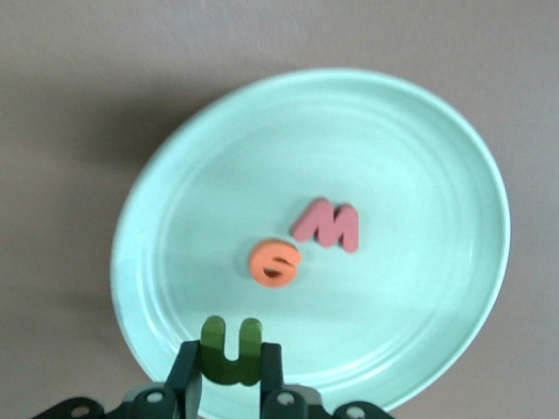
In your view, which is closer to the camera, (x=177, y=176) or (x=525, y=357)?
(x=177, y=176)

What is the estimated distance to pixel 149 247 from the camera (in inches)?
7.80

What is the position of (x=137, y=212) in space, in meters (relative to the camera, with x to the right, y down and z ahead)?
(-0.062, 0.001, 0.179)

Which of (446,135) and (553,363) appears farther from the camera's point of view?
(553,363)

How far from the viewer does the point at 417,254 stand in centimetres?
23.3

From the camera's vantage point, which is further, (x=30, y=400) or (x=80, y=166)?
(x=30, y=400)

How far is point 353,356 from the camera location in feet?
0.804

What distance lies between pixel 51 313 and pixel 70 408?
0.411 ft

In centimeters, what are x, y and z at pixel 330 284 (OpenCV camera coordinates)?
(2.8, 4.2, 23.1)

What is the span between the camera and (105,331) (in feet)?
0.728

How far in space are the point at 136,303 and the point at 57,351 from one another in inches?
2.65

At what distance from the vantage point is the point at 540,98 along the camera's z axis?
8.67 inches

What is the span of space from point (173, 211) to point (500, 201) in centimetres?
15.9

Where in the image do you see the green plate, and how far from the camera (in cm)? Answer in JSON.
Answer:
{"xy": [397, 173], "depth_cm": 21.6}

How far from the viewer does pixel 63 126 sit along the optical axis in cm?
18.5

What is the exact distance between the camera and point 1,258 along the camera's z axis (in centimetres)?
19.9

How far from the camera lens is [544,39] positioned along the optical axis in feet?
0.690

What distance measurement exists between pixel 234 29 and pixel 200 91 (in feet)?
0.102
